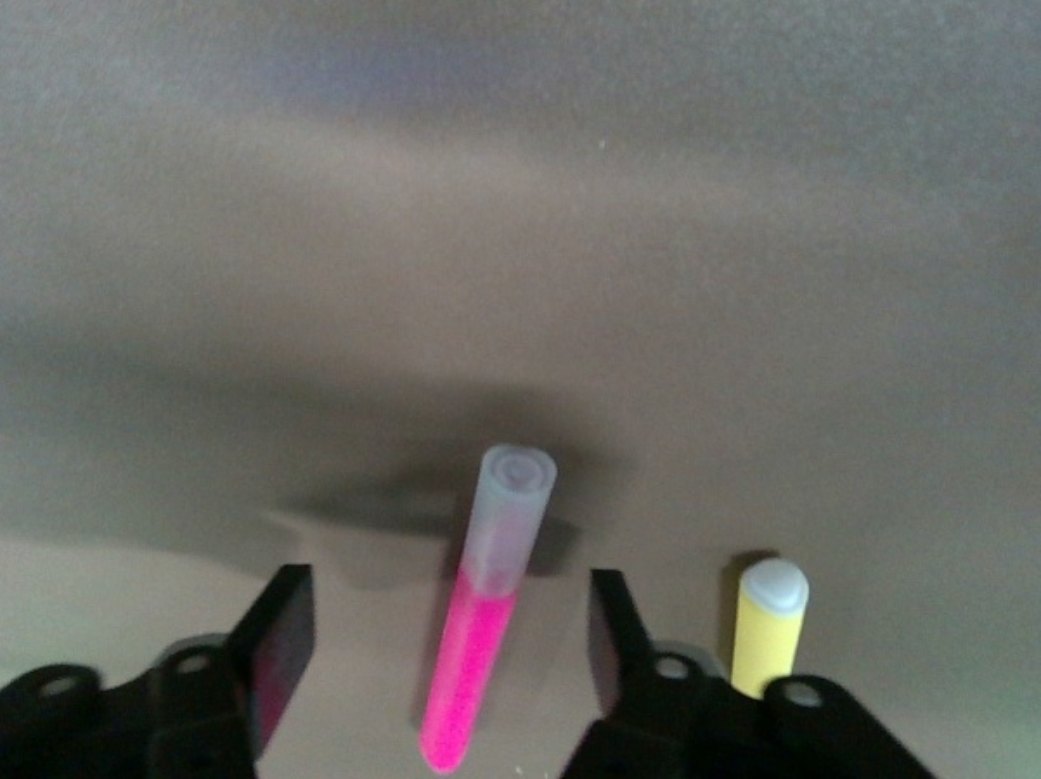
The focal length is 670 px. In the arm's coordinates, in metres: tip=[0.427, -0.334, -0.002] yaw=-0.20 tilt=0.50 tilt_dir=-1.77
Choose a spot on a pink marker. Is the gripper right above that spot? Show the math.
Pink marker: pixel (478, 658)
Where the gripper would land: (449, 623)
Gap right in the image ≈ 0.008 m
Gap up in the image ≈ -0.013 m
Image right, in the arm's axes = (cos(yaw), sin(yaw)) = (cos(-0.20), sin(-0.20)) = (0.980, -0.199)
Image up, in the arm's axes = (-sin(yaw), cos(yaw)) = (0.199, 0.980)
Move = gap right * image right + gap up * image up = 0.008 * (0.980, -0.199) + (-0.013) * (0.199, 0.980) = (0.005, -0.014) m
Goal = tip + move = (0.427, -0.334) + (0.005, -0.014) = (0.432, -0.348) m
Length of the move = sqrt(0.005^2 + (-0.014)^2) = 0.015 m
Lined up (within 0.02 m)? 0.015 < 0.02, so yes
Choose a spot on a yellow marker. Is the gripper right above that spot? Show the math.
Yellow marker: pixel (769, 632)
Where the gripper would land: (449, 623)
Gap right in the image ≈ 0.079 m
Gap up in the image ≈ -0.004 m
Image right, in the arm's axes = (cos(yaw), sin(yaw)) = (cos(-0.20), sin(-0.20)) = (0.980, -0.199)
Image up, in the arm's axes = (-sin(yaw), cos(yaw)) = (0.199, 0.980)
Move = gap right * image right + gap up * image up = 0.079 * (0.980, -0.199) + (-0.004) * (0.199, 0.980) = (0.077, -0.020) m
Goal = tip + move = (0.427, -0.334) + (0.077, -0.020) = (0.504, -0.354) m
Length of the move = sqrt(0.077^2 + (-0.020)^2) = 0.080 m
Lined up (within 0.02 m)? 0.080 >= 0.02, so no
